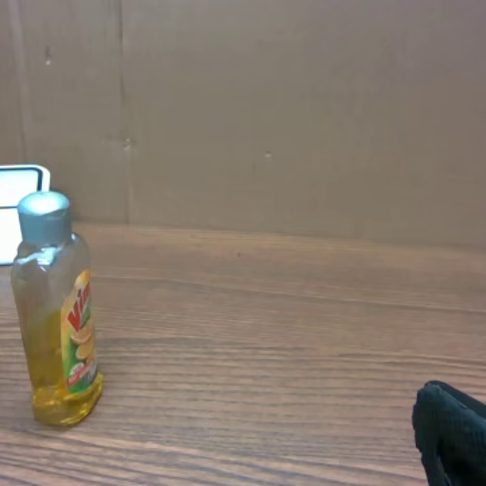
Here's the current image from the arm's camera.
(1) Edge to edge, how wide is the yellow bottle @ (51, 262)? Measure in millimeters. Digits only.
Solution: 45
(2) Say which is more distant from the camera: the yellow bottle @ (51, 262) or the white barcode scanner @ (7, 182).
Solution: white barcode scanner
